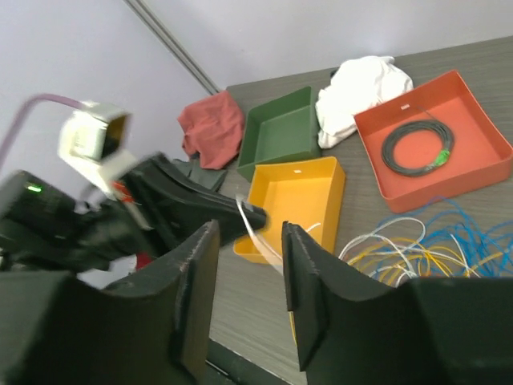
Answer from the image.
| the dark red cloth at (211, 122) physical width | 0.176 m. |
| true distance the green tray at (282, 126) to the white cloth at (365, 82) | 0.234 m. |
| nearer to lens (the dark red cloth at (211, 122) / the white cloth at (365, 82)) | The white cloth. |
